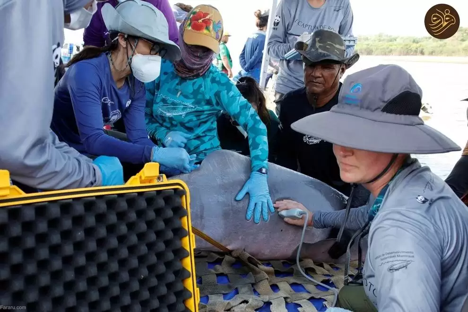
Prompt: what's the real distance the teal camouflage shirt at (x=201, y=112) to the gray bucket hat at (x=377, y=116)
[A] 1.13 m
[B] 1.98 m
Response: A

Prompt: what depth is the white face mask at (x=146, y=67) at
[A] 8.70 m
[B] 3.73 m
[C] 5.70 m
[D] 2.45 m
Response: D

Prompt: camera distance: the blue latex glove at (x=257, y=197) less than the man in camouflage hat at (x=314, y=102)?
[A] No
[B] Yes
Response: B

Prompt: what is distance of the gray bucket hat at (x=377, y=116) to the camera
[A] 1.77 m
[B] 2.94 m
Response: A

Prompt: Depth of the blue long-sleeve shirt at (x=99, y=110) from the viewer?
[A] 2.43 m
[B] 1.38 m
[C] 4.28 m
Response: A

